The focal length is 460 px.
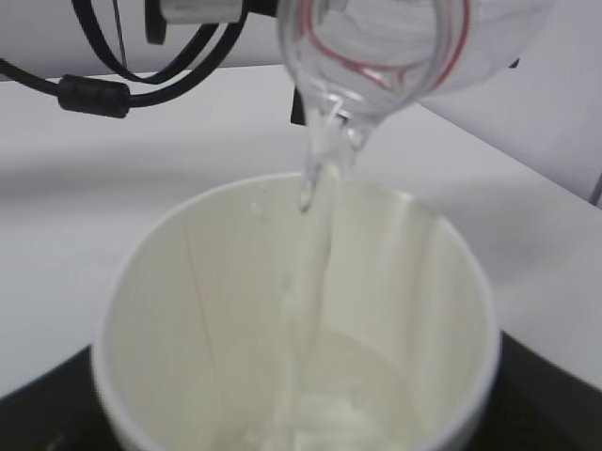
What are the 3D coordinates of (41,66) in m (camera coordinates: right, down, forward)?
(-0.355, -0.194, 0.632)

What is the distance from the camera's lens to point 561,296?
0.884 feet

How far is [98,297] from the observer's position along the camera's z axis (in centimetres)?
25.9

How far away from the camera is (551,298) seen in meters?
0.27

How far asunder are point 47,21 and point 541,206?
2.029 feet

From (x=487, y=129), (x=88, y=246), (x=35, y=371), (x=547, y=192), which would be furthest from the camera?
(x=487, y=129)

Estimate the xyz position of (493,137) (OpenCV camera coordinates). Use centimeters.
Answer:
(19.2, -7.2, 46.8)

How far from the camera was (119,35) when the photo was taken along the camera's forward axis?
62.0cm

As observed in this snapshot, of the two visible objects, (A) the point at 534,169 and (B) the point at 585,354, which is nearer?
(B) the point at 585,354

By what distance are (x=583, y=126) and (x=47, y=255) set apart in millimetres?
408

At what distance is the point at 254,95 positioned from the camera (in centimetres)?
58.3

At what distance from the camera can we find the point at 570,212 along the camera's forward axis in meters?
0.35

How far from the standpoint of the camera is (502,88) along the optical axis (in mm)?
447

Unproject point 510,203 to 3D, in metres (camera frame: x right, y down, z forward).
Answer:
(0.161, -0.004, 0.360)

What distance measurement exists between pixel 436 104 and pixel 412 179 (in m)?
0.19

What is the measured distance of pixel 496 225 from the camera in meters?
0.33

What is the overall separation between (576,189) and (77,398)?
421 mm

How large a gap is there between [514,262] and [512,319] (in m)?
0.06

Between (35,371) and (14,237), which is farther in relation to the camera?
(14,237)

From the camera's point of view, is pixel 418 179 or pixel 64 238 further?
pixel 418 179

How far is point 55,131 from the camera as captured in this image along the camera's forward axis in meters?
0.47

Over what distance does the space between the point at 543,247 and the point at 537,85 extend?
0.17m

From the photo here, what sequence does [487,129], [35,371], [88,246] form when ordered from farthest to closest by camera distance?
[487,129]
[88,246]
[35,371]
